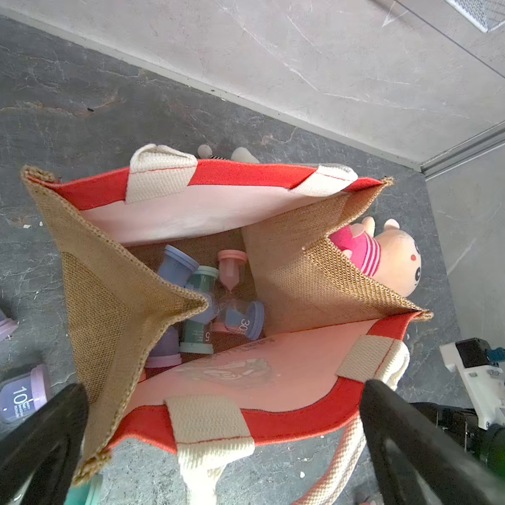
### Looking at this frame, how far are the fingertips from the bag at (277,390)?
Roughly 11.4 cm.

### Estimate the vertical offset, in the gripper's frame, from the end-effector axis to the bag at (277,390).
Down by 8.5 cm.

